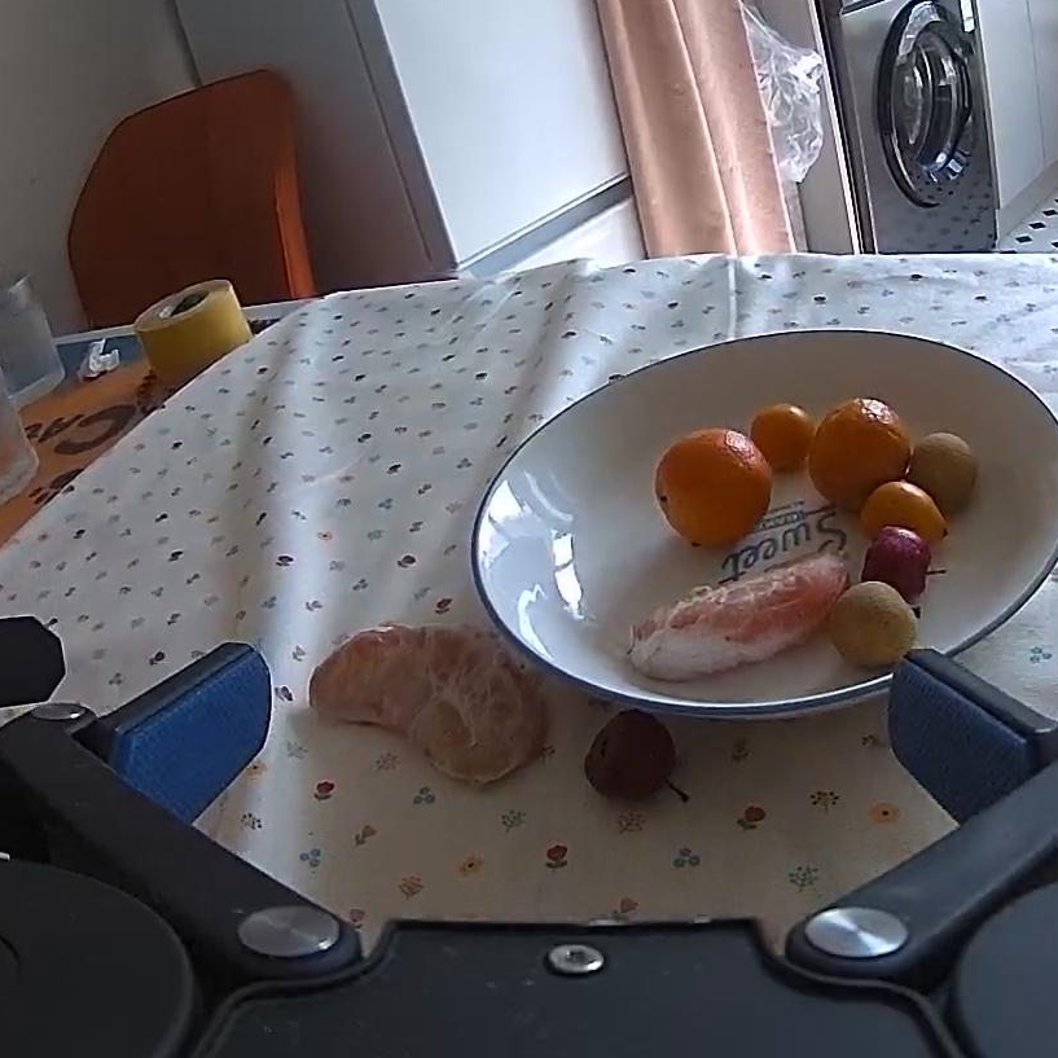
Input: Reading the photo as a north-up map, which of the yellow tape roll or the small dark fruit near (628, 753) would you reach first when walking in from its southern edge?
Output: the small dark fruit
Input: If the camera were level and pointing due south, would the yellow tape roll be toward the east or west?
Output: east
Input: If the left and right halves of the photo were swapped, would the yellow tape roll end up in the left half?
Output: no
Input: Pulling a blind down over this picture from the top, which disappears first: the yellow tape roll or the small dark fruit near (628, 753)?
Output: the yellow tape roll
